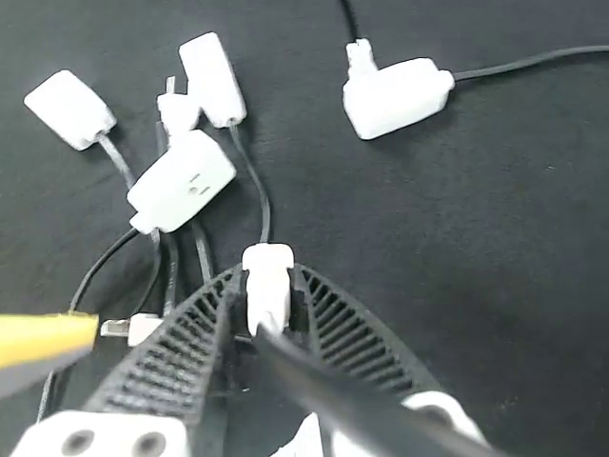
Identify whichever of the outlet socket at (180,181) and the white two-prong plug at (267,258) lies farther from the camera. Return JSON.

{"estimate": "outlet socket"}

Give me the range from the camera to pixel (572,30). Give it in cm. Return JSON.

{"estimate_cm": 25.5}

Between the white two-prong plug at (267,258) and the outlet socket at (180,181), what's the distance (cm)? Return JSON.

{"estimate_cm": 10.4}

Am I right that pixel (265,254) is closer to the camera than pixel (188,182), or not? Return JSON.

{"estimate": true}

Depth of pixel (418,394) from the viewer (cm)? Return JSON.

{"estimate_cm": 8.1}

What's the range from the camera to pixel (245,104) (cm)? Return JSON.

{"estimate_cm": 26.8}

